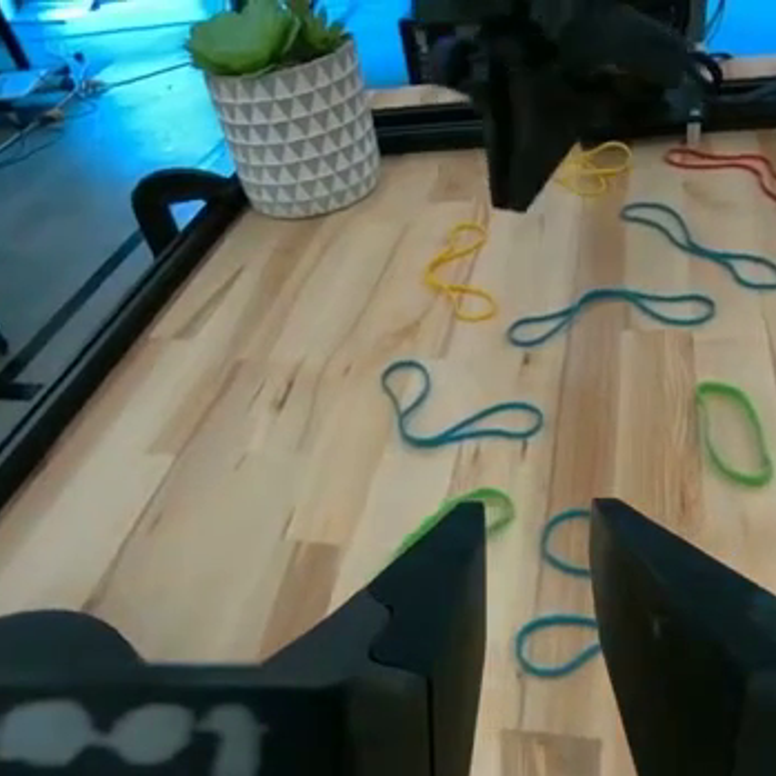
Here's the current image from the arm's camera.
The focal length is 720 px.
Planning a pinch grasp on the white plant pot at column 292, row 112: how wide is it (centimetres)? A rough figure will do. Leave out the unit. 12
